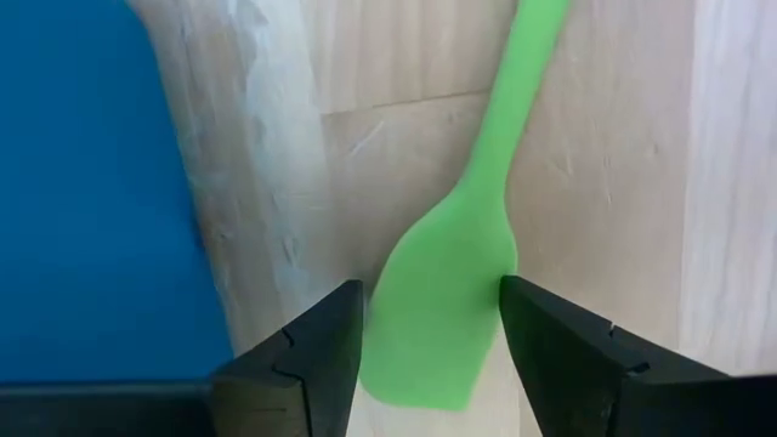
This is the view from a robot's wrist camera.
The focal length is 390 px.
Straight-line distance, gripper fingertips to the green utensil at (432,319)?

8mm

